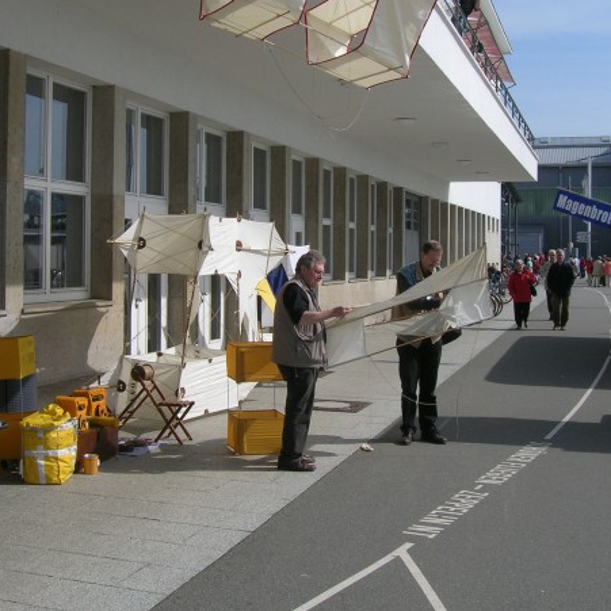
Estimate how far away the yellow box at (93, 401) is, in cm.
791.8
